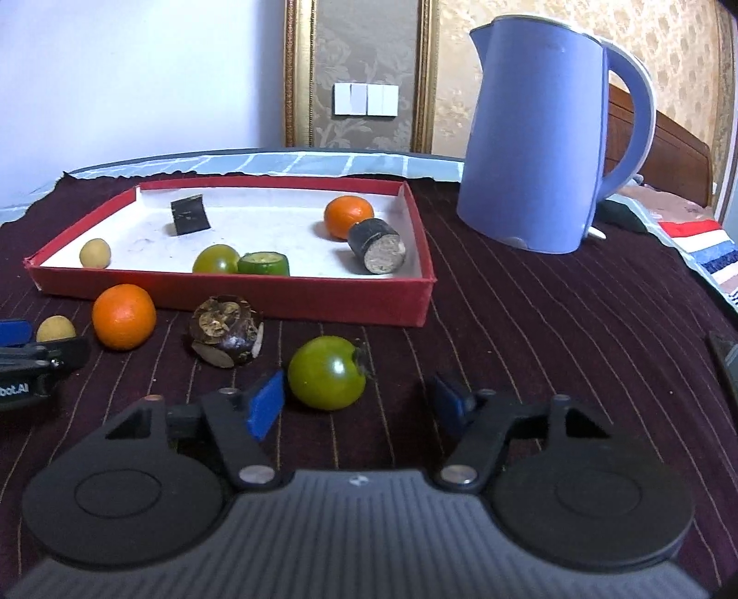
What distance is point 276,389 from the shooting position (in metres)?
0.119

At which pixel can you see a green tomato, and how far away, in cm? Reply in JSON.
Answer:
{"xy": [328, 378], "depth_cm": 13.7}

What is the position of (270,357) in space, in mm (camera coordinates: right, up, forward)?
(-46, -35, 178)

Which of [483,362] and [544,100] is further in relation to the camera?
[544,100]

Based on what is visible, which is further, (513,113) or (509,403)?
(513,113)

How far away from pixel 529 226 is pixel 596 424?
10.43 inches

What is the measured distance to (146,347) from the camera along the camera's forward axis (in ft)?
0.579

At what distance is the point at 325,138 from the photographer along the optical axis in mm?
854

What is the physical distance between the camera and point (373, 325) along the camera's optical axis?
7.89 inches

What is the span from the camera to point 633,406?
14.0 centimetres

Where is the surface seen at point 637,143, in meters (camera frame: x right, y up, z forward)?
(0.285, 0.152, 0.240)

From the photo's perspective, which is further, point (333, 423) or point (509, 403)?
point (333, 423)

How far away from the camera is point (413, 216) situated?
0.272 metres

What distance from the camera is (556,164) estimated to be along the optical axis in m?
0.257

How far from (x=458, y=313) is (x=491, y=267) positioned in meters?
0.078

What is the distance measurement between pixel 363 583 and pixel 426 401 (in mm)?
128

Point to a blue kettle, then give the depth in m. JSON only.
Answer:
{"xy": [544, 138], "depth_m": 0.250}

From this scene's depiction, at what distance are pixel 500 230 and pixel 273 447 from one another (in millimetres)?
275

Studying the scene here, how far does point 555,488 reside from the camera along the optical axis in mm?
47
